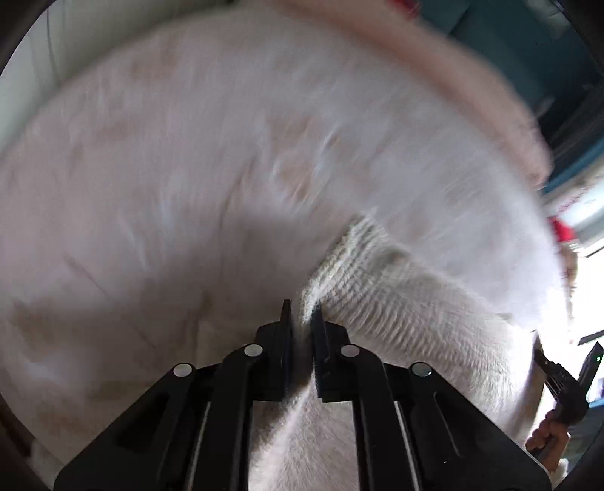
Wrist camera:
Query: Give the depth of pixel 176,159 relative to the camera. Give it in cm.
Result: Approx. 15.0 cm
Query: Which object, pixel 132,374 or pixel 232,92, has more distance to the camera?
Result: Pixel 232,92
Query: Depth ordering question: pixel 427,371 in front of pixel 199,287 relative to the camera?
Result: Yes
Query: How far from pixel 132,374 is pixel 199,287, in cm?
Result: Approx. 6.9 cm
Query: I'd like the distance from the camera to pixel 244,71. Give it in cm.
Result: Approx. 22.0 cm
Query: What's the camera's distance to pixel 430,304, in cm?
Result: Approx. 15.1 cm
